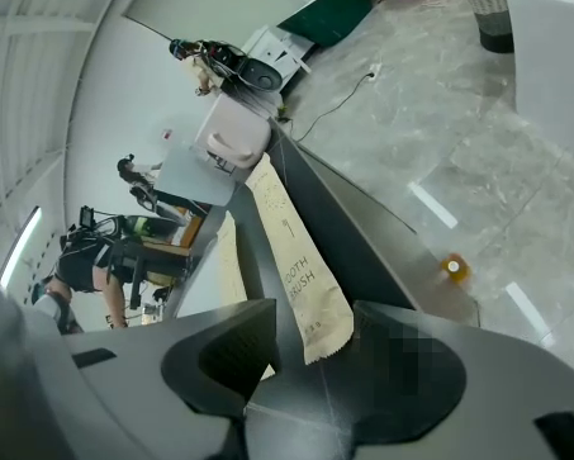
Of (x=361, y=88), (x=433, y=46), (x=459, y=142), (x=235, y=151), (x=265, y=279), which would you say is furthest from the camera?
(x=361, y=88)

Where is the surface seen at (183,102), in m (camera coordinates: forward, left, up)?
(2.228, 1.521, 1.717)

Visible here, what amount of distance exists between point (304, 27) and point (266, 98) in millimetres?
1002

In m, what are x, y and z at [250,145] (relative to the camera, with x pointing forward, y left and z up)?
(0.251, 0.054, 0.116)

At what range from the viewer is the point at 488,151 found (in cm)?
49.6

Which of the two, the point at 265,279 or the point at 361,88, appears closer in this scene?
the point at 265,279

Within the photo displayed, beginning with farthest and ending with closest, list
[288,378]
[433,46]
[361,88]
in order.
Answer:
[361,88], [433,46], [288,378]

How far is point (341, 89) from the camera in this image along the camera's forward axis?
4.505 ft

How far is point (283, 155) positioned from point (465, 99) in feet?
3.597

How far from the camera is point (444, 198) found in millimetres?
649

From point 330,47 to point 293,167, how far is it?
277.4 cm

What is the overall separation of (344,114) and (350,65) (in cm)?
68.5

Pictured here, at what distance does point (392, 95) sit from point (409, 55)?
1.381ft

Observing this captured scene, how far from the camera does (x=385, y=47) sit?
1051 millimetres

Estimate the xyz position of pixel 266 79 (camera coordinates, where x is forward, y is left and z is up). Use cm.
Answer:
(167.3, 26.7, 156.6)

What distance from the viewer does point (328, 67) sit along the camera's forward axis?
5.379 feet

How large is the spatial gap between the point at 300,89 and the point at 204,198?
2.356 metres

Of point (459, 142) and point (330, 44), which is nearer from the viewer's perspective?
point (459, 142)

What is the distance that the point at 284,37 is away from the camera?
184.4 cm

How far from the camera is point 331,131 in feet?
4.423

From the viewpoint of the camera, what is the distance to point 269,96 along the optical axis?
1.913 metres

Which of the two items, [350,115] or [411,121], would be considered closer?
[411,121]

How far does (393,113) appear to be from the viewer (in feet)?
3.033
